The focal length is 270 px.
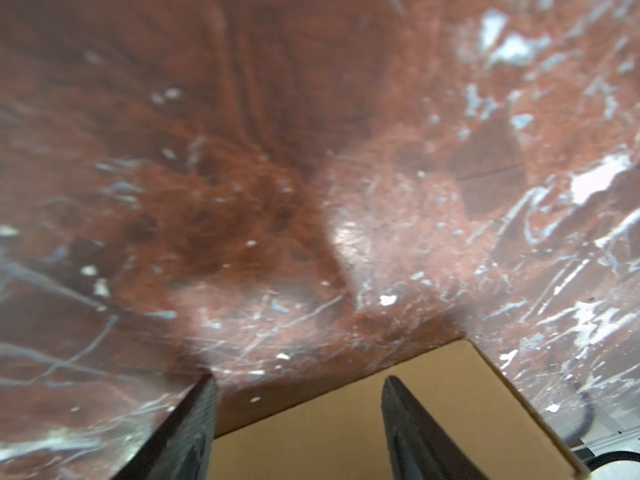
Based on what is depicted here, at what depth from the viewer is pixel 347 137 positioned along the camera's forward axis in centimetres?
6.2

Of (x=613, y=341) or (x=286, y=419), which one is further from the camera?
(x=613, y=341)

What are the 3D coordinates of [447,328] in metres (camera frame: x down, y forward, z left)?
(0.036, 0.122, -0.055)

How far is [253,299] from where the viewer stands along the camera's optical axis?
79mm

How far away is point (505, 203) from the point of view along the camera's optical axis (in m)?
0.090

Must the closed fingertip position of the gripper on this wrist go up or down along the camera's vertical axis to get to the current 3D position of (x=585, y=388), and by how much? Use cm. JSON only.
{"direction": "down", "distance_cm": 6.4}

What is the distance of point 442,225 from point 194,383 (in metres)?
0.096

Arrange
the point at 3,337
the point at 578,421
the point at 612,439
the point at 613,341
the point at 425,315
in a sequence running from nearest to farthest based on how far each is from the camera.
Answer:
the point at 3,337 < the point at 425,315 < the point at 613,341 < the point at 578,421 < the point at 612,439

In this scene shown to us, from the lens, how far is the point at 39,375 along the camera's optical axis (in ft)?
0.226

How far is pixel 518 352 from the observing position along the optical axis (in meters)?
0.159

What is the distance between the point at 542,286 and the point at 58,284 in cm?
17.2

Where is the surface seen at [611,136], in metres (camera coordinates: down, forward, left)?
(-0.029, 0.089, -0.087)

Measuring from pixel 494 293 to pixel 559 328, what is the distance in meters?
0.075

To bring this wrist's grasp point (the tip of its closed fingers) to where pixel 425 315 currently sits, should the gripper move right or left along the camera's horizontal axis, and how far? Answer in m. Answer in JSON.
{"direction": "right", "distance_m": 0.050}

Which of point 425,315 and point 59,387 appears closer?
point 59,387

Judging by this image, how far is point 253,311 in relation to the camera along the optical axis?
8.1 cm

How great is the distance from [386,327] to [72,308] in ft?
0.325

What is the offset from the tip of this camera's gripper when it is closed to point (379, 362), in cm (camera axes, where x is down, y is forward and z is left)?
(-0.1, 2.6, -3.4)

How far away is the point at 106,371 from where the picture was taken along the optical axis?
7.6 centimetres

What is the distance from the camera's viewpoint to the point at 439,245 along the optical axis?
91 mm

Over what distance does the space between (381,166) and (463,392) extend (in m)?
0.097

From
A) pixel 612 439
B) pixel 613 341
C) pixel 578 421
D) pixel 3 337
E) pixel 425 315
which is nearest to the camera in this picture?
pixel 3 337

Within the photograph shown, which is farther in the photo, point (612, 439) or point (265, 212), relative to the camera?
point (612, 439)

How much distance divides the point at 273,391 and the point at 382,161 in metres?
0.092

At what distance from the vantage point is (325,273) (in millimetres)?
82

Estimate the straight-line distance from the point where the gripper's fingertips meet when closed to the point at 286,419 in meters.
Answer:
0.029

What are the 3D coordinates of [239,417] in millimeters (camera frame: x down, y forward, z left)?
(69, 110, 34)
